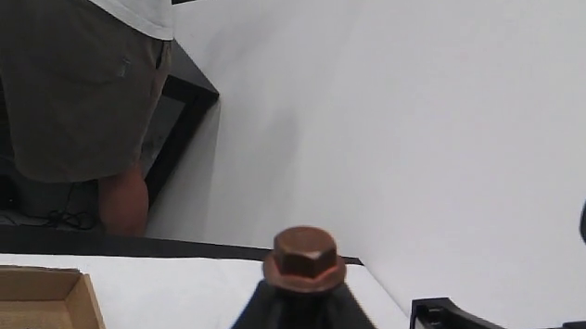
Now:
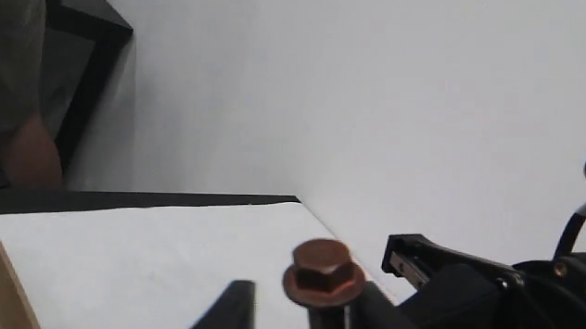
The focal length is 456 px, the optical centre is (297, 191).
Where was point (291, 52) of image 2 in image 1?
[364, 120]
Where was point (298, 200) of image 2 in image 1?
[360, 263]
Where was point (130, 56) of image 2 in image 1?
[214, 118]
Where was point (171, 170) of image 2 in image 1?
[241, 224]
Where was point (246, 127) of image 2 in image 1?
[315, 188]
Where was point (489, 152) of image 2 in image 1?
[567, 230]
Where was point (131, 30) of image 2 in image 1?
[217, 94]
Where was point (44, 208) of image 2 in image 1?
[128, 252]
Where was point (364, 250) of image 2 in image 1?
hidden
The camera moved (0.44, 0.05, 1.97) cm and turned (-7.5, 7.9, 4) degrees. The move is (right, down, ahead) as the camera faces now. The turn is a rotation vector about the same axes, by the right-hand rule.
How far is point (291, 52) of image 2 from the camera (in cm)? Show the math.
In image 1: (364, 120)
Lens distortion: small
Without the rotation = (364, 120) rotated by (7.5, -7.9, -4) degrees = (294, 56)
Shift in y = 56 − 52 = 4 px, too small to triangulate
Estimated depth ≈ 91.1 cm
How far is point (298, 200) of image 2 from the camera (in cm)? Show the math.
In image 1: (360, 263)
Lens distortion: small
Without the rotation = (360, 263) rotated by (7.5, -7.9, -4) degrees = (299, 200)
Shift in x = 299 − 298 = 1 px, too small to triangulate
Estimated depth ≈ 94.8 cm
